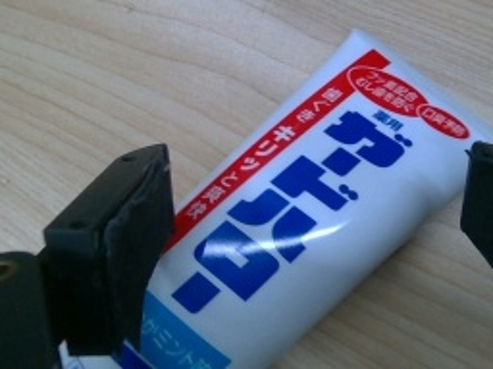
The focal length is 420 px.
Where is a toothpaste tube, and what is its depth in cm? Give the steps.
Pixel: (316, 198)
Opposite edges: (231, 156), (357, 282)
Apparent span = sqrt((357 - 231)**2 + (282 - 156)**2) = 178 px
True span ~ 4.7 cm
Depth = focal length * true span / apparent span = 420 * 4.7 / 178 = 11.1 cm
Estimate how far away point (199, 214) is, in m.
0.088
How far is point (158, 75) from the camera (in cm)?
14.7
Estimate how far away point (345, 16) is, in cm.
14.9
